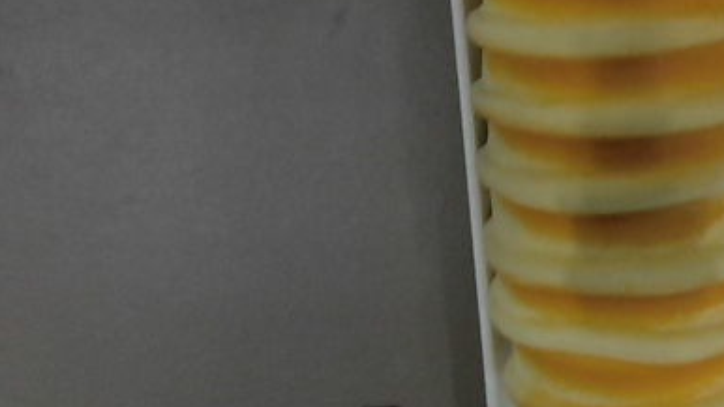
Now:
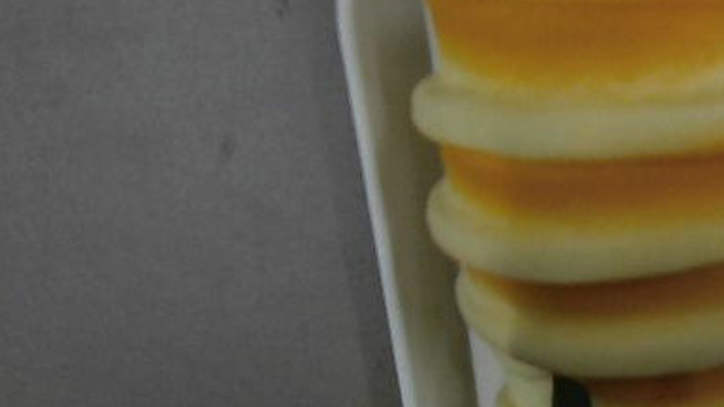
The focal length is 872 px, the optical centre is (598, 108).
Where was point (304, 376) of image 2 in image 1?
[388, 213]
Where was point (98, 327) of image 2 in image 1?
[223, 171]
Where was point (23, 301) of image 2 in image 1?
[164, 149]
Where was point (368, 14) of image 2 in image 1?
out of view
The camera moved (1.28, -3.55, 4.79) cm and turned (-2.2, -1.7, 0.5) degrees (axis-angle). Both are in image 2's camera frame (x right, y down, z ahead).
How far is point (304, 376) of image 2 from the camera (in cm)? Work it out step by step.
Match in image 1: (388, 213)
Lens distortion: small
Without the rotation = (388, 213) rotated by (2.2, 1.7, -0.5) degrees = (417, 180)
Disparity in y = 180 - 376 = -196 px
Pixels from centre = 180 - 108 = 72 px
Depth = (focal length · move down - pixels from centre · move ahead) / disparity = (872 · (-3.55) - 72 · 4.79) / (-196) = (-3095.6 - 344.88) / (-196) = -3440.48 / (-196) = 17.6 cm
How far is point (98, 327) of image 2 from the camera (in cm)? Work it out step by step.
Match in image 1: (223, 171)
Lens distortion: small
Without the rotation = (223, 171) rotated by (2.2, 1.7, -0.5) degrees = (254, 140)
Disparity in y = 140 - 327 = -187 px
Pixels from centre = 140 - 108 = 32 px
Depth = (focal length · move down - pixels from centre · move ahead) / disparity = (872 · (-3.55) - 32 · 4.79) / (-187) = (-3095.6 - 153.28) / (-187) = -3248.88 / (-187) = 17.4 cm
